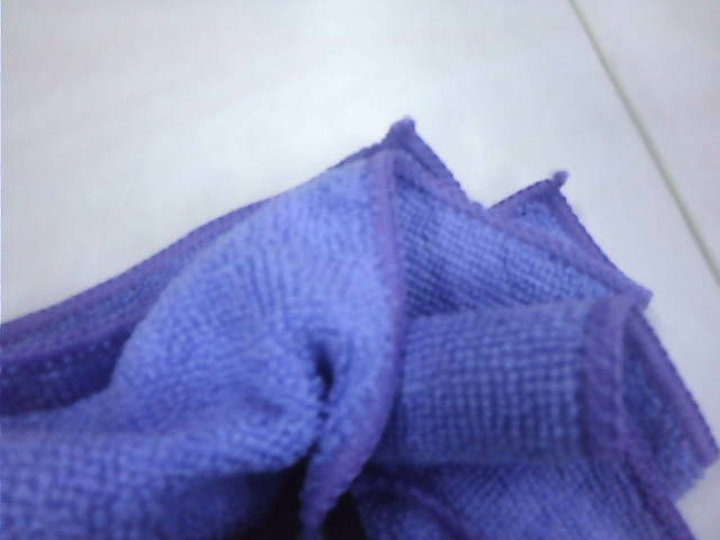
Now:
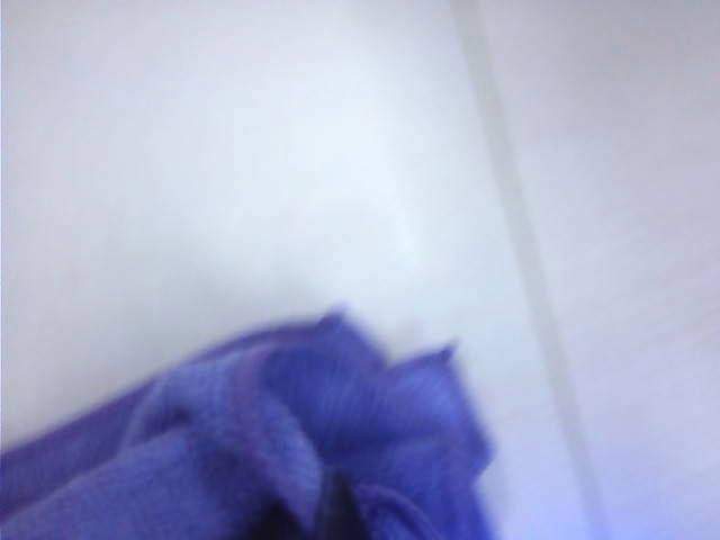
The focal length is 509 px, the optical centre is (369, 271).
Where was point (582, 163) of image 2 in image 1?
out of view
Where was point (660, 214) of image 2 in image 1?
out of view
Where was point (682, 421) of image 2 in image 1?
out of view
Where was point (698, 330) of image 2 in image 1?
out of view
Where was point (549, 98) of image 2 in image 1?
out of view
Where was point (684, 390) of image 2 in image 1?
out of view
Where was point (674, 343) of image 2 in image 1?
out of view
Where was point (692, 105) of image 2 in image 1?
out of view
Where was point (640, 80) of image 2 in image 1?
out of view
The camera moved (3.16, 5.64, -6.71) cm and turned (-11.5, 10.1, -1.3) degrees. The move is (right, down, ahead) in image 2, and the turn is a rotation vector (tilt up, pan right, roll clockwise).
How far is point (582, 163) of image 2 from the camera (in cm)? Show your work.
Match in image 1: out of view, so can't triangulate
Estimated depth ≈ 22.0 cm
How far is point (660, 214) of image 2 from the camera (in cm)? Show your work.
Match in image 1: out of view, so can't triangulate
Estimated depth ≈ 22.8 cm
